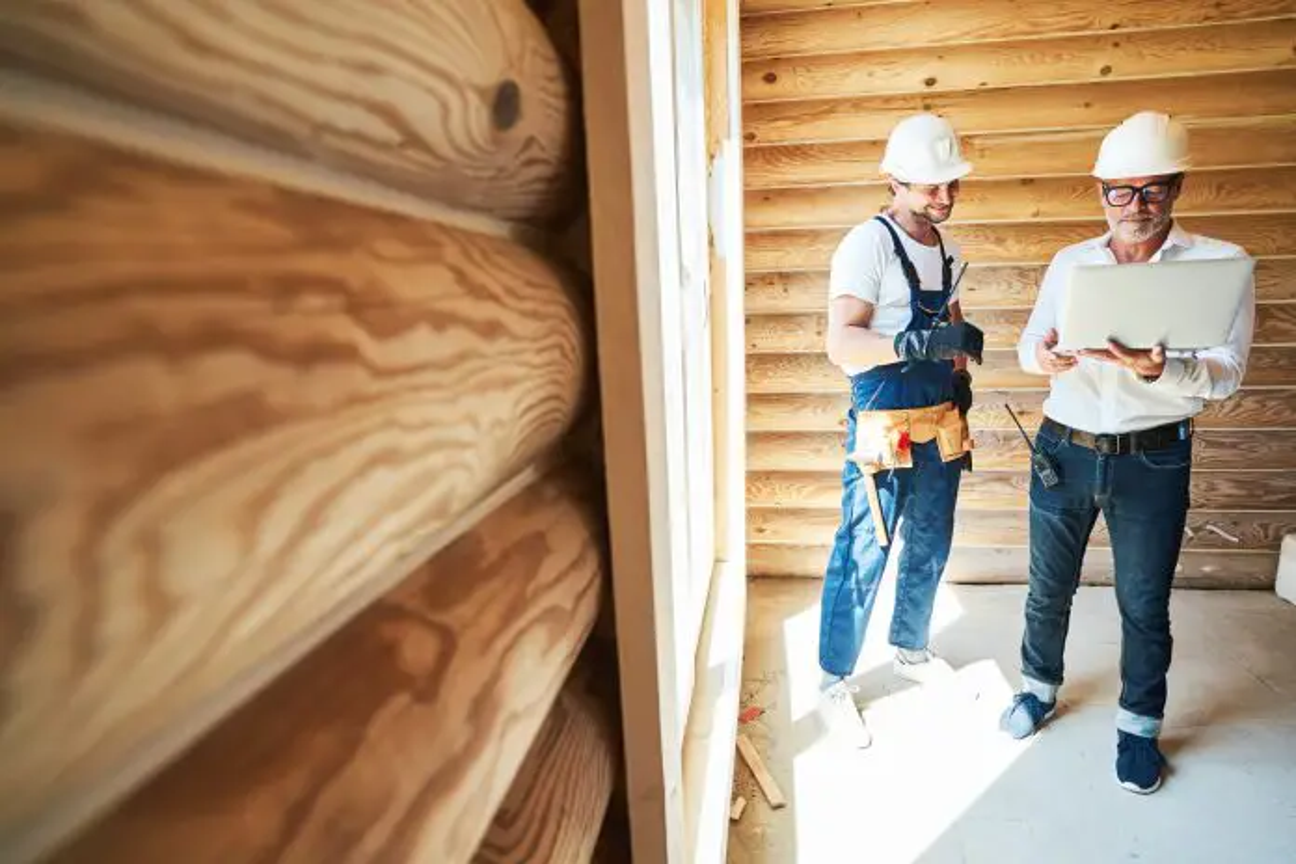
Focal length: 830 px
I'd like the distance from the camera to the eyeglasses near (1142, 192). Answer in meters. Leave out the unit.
2.07
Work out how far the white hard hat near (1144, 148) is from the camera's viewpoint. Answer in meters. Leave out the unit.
2.07
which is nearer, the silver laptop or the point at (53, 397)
point at (53, 397)
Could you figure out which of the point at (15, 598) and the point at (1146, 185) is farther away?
point at (1146, 185)
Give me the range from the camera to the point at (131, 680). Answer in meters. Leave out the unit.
0.55
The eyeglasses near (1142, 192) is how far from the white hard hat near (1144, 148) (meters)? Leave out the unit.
0.11
